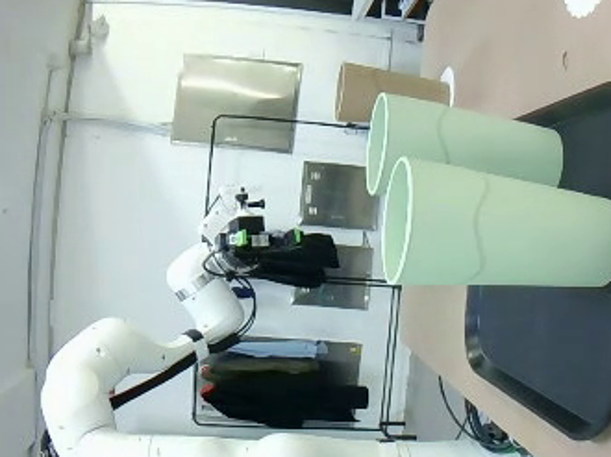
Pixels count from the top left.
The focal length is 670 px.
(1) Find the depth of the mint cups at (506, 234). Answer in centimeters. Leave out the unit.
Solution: 42
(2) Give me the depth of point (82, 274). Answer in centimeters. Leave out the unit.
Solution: 429
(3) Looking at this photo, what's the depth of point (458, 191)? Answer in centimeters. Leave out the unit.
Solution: 41
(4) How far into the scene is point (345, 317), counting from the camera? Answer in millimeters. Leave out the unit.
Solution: 4221
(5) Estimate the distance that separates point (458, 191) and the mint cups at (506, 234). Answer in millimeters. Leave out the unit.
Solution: 42
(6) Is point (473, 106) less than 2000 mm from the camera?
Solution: yes
